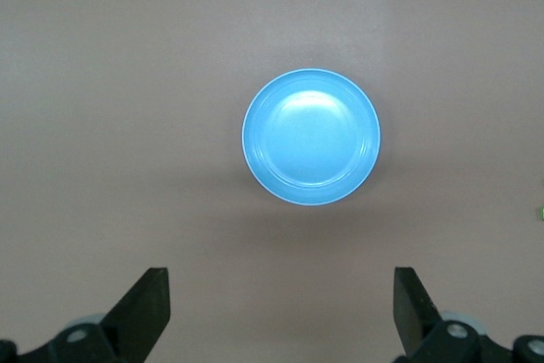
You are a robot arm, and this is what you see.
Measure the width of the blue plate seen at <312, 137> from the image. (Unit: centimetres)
20.0 centimetres
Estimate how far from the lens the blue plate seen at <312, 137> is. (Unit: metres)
0.566 metres
